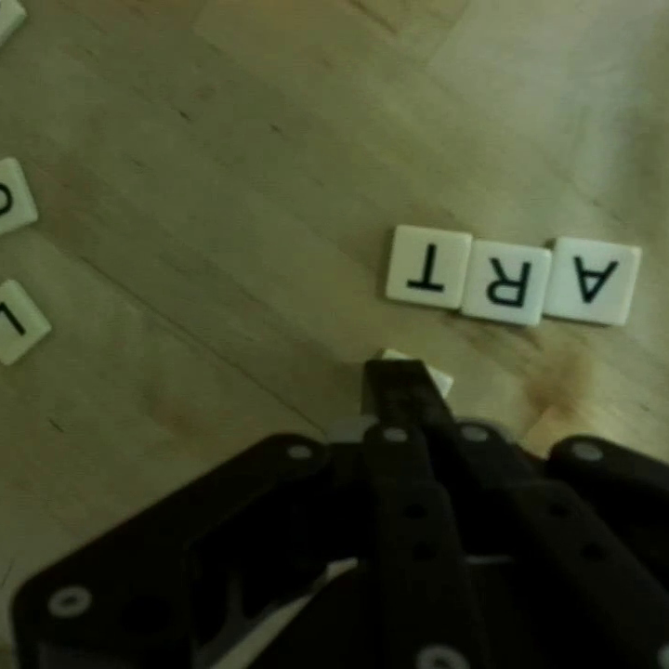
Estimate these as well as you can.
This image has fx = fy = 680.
Q: How wide is the tile at (595,266) from the gripper's point of view (cm)?
A: 1.9 centimetres.
Q: What's the distance to the tile at (595,266) from the camera position (cm)?
A: 16.0 centimetres.
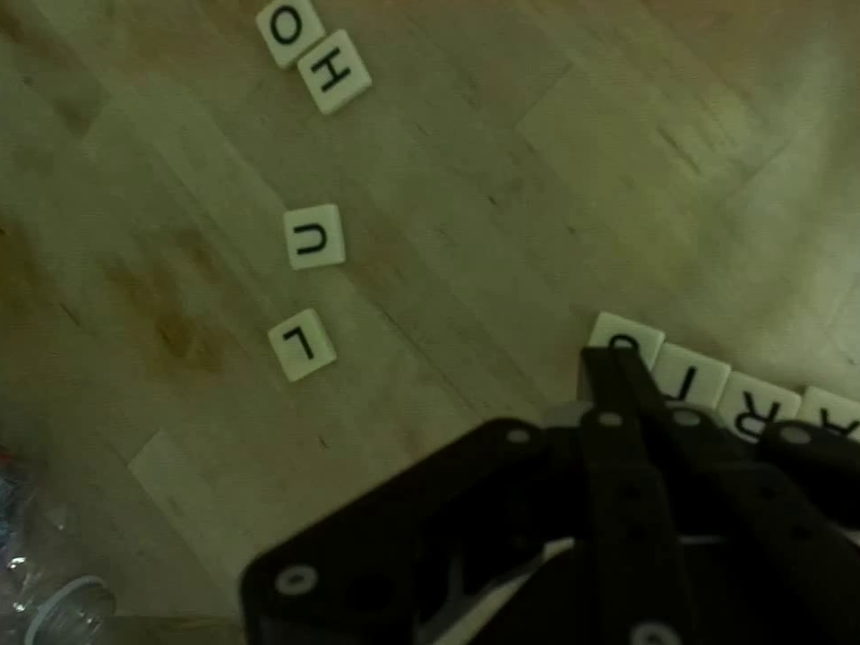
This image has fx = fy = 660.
Q: What's the distance to the tile at (333,70) from the camera position (cm)?
A: 20.2 centimetres.
